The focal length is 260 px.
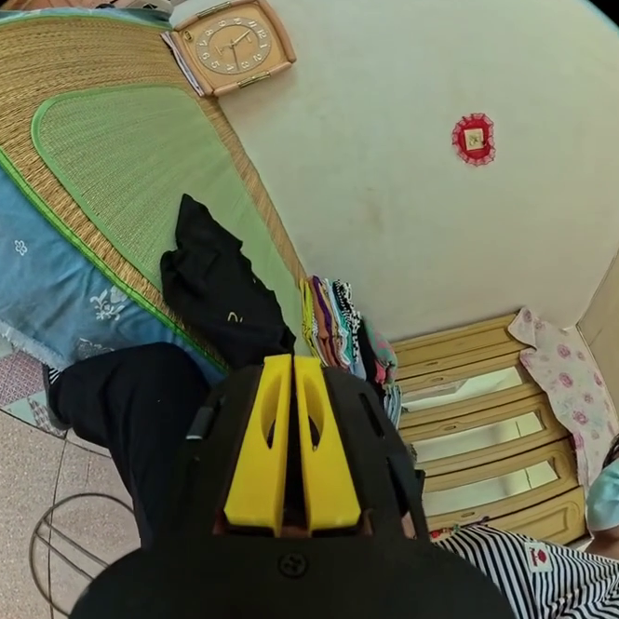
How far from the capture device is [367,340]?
1749mm

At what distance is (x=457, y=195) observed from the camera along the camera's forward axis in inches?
53.93

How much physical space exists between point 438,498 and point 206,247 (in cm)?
215.0

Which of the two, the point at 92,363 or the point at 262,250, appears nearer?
the point at 92,363

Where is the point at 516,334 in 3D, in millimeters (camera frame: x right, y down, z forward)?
(1839, 123, 1914)

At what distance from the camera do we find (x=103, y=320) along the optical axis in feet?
1.211

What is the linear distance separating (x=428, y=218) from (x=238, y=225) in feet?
3.802

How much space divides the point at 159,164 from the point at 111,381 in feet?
1.670

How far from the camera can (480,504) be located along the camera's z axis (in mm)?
1301

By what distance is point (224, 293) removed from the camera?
0.637m

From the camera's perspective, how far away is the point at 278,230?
1.401 metres

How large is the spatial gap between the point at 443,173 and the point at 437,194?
131 mm

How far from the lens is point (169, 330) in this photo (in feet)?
1.408

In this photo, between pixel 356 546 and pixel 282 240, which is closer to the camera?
pixel 356 546

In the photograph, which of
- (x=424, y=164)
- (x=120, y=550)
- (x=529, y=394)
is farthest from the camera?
(x=529, y=394)

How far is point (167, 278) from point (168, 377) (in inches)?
7.36

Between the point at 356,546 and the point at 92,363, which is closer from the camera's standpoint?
the point at 356,546

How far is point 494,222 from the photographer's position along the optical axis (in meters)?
1.472

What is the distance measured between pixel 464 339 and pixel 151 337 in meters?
2.405

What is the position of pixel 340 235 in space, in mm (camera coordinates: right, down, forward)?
(188, -460, 1593)

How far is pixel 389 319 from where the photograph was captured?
2208mm

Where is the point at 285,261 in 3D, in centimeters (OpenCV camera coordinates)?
(-12.6, -25.9, 138.8)

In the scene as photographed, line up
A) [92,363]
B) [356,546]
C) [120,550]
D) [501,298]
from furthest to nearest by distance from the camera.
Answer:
[501,298]
[120,550]
[92,363]
[356,546]
